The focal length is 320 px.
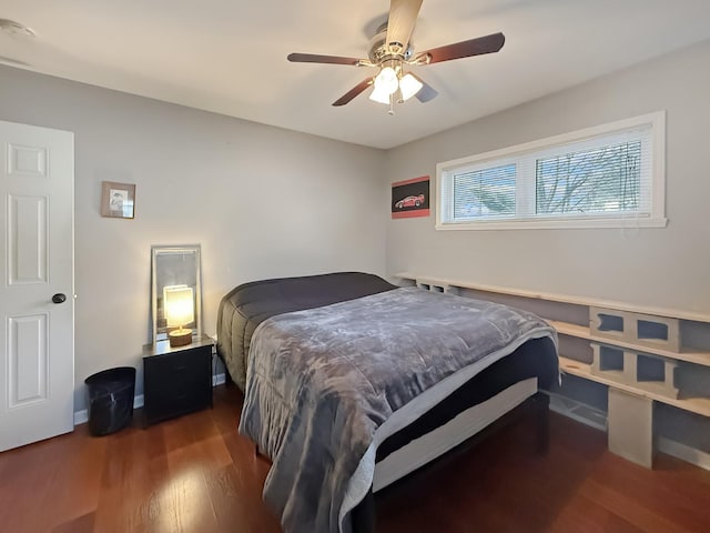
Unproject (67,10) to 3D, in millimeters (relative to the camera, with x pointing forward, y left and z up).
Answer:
(1604, 1428, 1269)

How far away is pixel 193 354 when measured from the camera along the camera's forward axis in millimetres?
2484

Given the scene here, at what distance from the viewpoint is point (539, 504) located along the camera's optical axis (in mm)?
1664

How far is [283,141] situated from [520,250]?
2.49 metres

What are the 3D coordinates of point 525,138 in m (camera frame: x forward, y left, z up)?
(2.71, -1.42, 1.07)

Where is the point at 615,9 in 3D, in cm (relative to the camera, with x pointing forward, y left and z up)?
(160, -129, 127)

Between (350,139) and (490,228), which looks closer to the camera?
(490,228)

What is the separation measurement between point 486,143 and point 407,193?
1066 millimetres

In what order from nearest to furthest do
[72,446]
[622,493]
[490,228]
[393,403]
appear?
[393,403] < [622,493] < [72,446] < [490,228]

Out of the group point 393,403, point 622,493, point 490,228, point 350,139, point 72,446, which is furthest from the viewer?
point 350,139

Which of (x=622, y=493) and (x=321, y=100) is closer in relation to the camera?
(x=622, y=493)

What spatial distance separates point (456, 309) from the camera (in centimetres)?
213

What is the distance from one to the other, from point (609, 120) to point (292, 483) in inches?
114

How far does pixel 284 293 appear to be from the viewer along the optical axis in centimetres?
278

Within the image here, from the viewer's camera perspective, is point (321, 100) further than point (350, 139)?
No

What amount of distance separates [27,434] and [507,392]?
120 inches

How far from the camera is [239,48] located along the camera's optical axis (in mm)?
1924

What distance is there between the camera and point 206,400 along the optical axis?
2564 millimetres

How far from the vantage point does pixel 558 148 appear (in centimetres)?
255

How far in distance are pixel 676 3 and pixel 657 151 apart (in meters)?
0.80

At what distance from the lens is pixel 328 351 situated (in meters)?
1.45

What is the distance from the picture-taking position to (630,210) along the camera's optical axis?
220 cm

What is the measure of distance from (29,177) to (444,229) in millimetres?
3320
